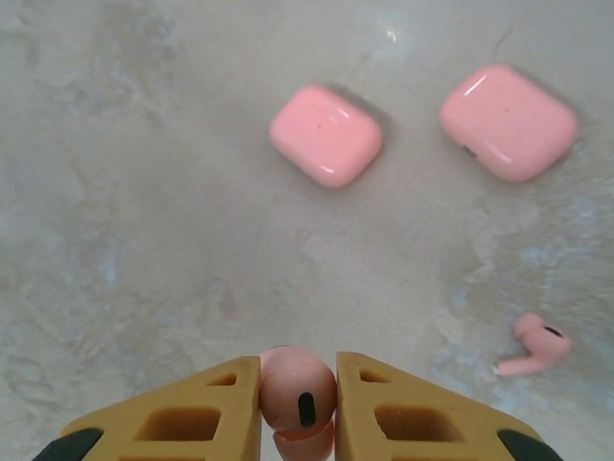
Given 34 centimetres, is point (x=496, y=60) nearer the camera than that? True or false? true
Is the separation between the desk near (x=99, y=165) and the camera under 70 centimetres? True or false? true
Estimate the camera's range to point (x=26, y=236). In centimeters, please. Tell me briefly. Roughly 30.7 centimetres from the viewpoint.
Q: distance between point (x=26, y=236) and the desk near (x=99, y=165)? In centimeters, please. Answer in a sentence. I get 6.8 centimetres.
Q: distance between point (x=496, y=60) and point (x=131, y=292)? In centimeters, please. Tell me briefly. Roughly 24.5 centimetres in a straight line.
